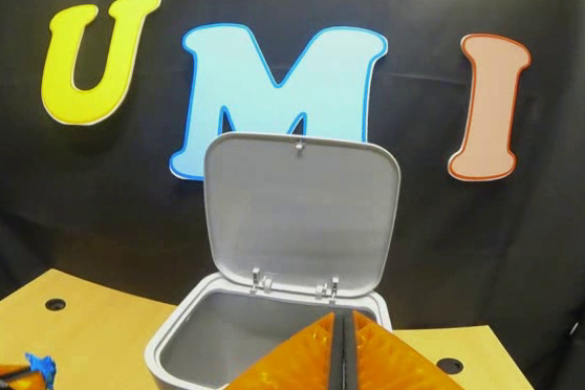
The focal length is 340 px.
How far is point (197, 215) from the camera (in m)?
0.551
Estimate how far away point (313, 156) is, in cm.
29.7
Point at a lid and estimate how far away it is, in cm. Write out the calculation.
Position in the image: (300, 191)
Edges: (205, 204), (393, 224)
Span in the image = √((393 - 205)² + (224 - 204)²) = 189 px
True span ≈ 18.5 cm
Depth = focal length · true span / span in the image = 340 · 18.5 / 189 = 33.3 cm
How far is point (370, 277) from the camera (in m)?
0.339
